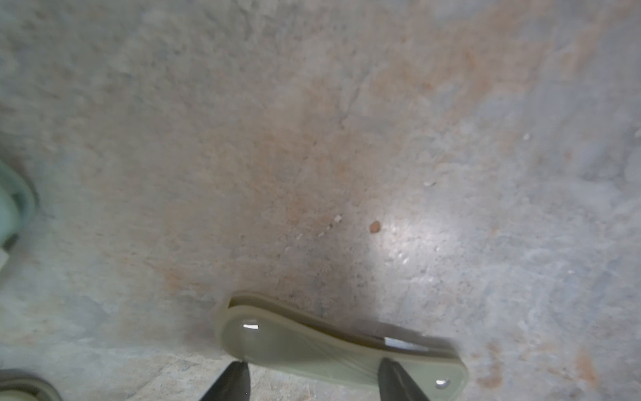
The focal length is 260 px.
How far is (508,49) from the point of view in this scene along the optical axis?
0.07m

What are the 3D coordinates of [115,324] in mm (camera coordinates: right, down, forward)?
(-71, 40, 86)

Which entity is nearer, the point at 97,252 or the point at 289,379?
the point at 97,252

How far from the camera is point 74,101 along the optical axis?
0.06 meters

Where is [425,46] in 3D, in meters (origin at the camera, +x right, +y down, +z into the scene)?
(0.025, -0.034, 0.065)

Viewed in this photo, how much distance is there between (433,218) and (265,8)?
0.223 feet

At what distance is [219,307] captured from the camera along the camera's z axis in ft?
0.28

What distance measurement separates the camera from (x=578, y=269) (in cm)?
9.1

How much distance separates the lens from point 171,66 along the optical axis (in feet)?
0.21

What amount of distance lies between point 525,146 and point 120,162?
110mm

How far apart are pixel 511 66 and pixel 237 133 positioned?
0.07 meters

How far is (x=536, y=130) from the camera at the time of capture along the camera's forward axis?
73mm

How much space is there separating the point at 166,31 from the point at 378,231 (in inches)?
2.81

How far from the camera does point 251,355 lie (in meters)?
0.09

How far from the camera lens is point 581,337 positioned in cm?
10.3

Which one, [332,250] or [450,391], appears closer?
[332,250]

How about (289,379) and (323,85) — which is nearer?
(323,85)

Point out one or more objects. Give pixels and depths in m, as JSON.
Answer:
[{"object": "olive-green fruit knife", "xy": [316, 345], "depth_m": 0.086}]
